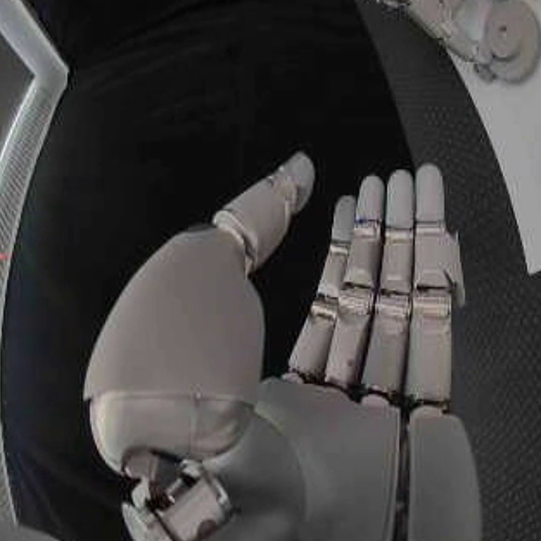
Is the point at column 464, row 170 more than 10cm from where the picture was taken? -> Yes
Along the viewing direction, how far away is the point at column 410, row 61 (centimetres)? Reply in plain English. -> The point at column 410, row 61 lies at roughly 28.0cm from the camera.
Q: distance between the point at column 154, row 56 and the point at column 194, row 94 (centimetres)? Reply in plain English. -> The distance separating the point at column 154, row 56 and the point at column 194, row 94 is roughly 48.2cm.
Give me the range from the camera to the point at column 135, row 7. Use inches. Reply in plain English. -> In this image, the depth of the point at column 135, row 7 is roughly 36.4in.
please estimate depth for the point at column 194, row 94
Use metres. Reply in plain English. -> The point at column 194, row 94 is at a depth of 0.803m.
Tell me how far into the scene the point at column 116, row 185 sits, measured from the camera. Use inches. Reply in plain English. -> The distance from the camera to the point at column 116, row 185 is 29.9in.
